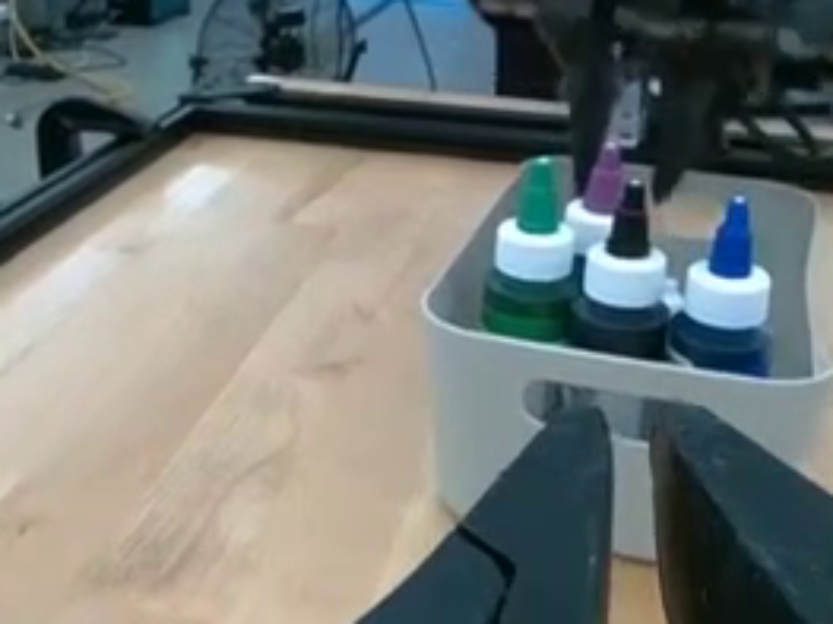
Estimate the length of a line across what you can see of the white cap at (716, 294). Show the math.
Physical size ≈ 2.7 cm
Opposite edges: (685, 294), (768, 294)
Apparent size = 768 − 685 = 83 px
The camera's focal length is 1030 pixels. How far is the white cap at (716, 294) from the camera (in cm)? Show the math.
Distance = focal length × physical size ÷ apparent size = 1030 × 2.7 ÷ 83 = 33.5 cm
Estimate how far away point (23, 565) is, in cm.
34.0
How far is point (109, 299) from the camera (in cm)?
52.3
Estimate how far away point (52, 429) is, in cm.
41.3
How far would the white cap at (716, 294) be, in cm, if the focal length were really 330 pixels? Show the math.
Distance = focal length × physical size ÷ apparent size = 330 × 2.7 ÷ 83 = 10.7 cm
